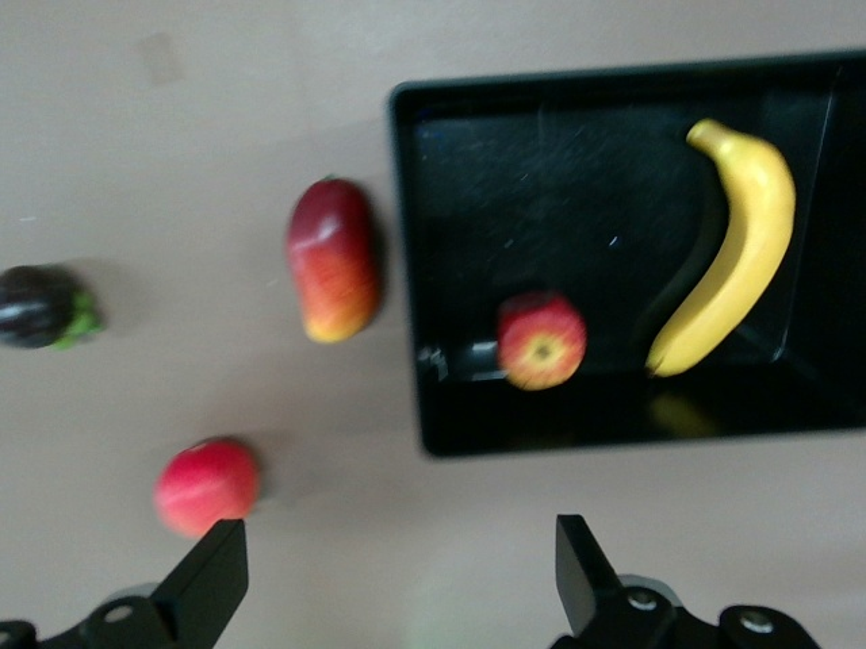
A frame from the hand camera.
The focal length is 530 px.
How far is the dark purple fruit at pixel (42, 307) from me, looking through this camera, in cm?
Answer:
Around 38.0 cm
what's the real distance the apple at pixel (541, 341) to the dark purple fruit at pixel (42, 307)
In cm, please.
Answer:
Around 36.3 cm
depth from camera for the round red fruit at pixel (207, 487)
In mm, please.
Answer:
Around 424 mm
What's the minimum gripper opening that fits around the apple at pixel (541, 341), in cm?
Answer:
Around 6.3 cm
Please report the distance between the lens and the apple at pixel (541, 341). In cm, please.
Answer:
Around 37.0 cm
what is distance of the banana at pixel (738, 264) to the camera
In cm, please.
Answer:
Around 37.7 cm
